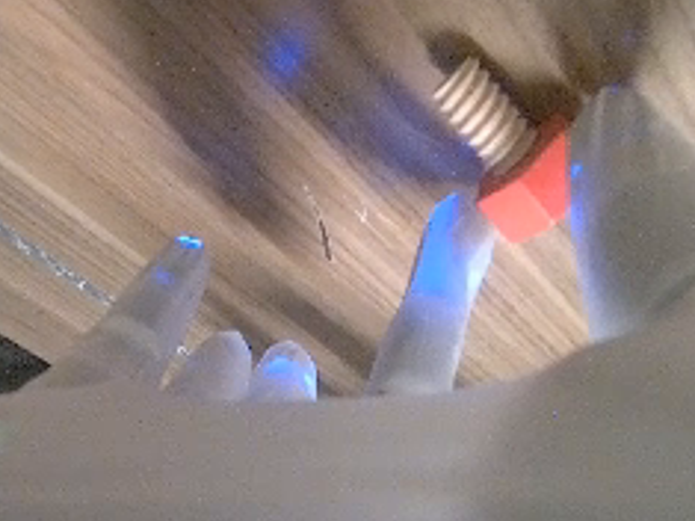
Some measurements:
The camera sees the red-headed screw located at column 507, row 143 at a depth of 150mm.
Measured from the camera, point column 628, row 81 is 135mm away.
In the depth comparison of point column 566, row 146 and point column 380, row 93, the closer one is point column 566, row 146.
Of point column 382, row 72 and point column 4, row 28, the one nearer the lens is point column 382, row 72.
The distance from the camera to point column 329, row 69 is 162mm.
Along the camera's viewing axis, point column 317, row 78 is 166mm out.
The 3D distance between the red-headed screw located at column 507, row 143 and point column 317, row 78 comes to 48mm.
